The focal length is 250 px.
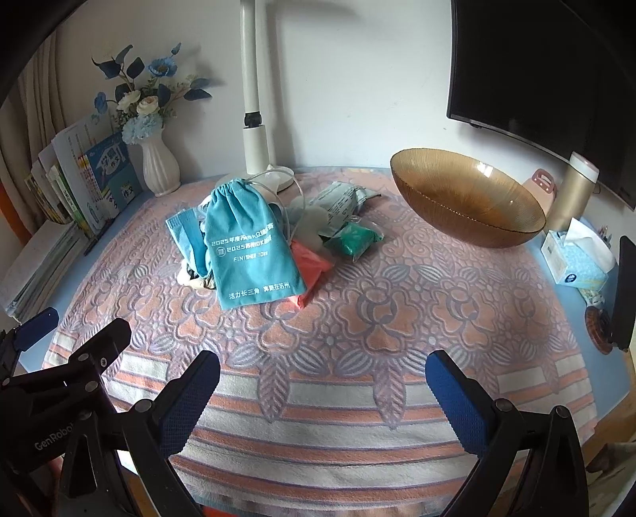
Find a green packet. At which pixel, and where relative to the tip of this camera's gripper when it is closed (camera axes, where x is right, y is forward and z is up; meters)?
[353,239], offset (0.037, 0.150, 0.086)

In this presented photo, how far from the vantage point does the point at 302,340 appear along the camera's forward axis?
0.22m

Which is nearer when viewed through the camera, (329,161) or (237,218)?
(237,218)

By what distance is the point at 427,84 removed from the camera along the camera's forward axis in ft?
1.13

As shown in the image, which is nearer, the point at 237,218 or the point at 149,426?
the point at 149,426

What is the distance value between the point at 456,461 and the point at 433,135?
57.2 cm

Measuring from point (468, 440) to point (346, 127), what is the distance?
1.778 feet

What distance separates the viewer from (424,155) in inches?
15.18

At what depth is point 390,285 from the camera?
26.4 cm

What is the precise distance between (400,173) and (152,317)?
41.1cm

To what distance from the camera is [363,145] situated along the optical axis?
1.555 ft

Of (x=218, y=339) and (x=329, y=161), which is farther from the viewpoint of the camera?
(x=329, y=161)

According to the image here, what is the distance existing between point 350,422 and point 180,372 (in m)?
0.17

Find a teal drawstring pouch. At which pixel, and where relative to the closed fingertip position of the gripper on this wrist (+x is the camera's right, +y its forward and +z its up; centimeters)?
(251, 247), offset (-6.8, 9.9, 7.0)

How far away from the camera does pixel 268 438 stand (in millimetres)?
162

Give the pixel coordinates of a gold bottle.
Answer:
(572, 195)

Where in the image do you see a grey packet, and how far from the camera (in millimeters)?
(341, 199), 333 millimeters

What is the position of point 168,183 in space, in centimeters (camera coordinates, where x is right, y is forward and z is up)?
(-36.3, 47.0, 23.7)

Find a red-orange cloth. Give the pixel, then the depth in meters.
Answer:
[312, 271], 0.259 meters

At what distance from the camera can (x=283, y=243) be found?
21.3 cm

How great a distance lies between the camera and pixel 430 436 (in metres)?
0.15

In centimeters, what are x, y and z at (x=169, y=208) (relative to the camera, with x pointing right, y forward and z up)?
(-29.7, 40.2, 14.4)

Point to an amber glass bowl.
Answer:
(468, 199)
